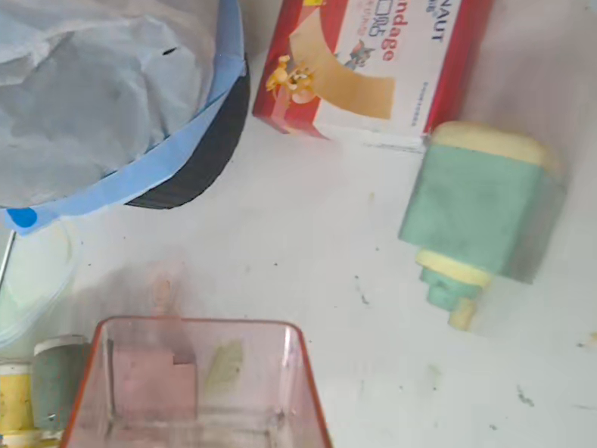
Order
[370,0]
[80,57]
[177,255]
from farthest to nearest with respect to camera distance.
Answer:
[177,255]
[370,0]
[80,57]

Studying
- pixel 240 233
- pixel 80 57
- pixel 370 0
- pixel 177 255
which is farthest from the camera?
pixel 177 255

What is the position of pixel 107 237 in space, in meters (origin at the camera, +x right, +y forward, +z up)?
(-0.208, 0.518, -0.014)

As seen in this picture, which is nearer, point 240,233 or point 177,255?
point 240,233

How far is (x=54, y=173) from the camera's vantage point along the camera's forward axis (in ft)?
1.035

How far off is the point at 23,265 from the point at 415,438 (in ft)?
1.616

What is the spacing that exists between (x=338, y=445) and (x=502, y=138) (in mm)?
216

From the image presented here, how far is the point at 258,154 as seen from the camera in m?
0.432

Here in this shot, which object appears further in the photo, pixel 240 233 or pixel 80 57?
pixel 240 233

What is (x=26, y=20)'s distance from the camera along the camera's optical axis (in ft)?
0.678

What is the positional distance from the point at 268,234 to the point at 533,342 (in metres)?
0.187

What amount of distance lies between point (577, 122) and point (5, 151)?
0.328 m

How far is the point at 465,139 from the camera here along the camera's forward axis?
26.9cm

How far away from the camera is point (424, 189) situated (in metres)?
0.277

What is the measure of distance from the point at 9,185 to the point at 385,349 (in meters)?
0.265

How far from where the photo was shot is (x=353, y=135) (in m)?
0.355

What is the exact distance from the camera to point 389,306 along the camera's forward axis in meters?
0.360

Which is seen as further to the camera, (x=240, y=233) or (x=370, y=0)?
(x=240, y=233)

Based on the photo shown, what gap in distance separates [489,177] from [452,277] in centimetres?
4.8

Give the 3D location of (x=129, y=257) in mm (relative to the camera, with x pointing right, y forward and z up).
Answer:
(-174, 494, -32)

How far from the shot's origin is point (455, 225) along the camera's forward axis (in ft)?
0.877

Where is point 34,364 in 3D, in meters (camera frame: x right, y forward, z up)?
(-0.233, 0.414, -0.116)

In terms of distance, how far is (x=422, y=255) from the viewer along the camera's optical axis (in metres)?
0.281
